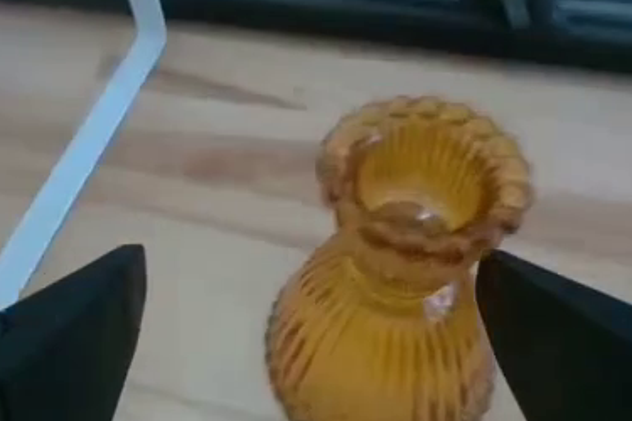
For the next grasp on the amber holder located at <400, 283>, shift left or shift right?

right

